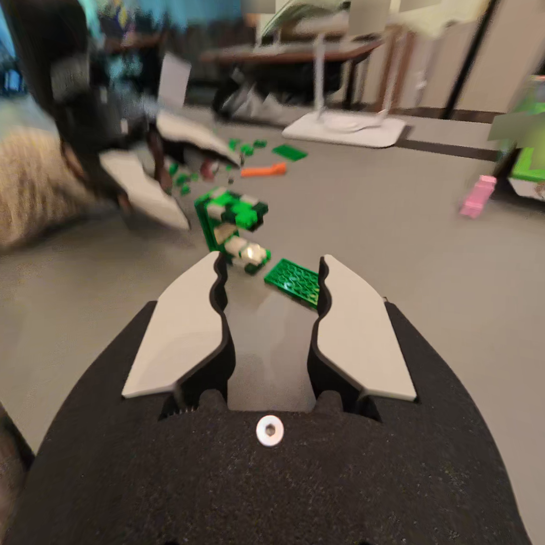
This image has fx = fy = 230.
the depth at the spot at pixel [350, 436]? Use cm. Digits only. 4.8
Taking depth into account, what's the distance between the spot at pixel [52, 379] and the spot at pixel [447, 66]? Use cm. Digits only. 410.5
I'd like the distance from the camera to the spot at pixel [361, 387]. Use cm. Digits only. 6.2
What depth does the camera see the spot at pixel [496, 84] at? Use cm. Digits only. 254.7
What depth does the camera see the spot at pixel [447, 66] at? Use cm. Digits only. 263.9
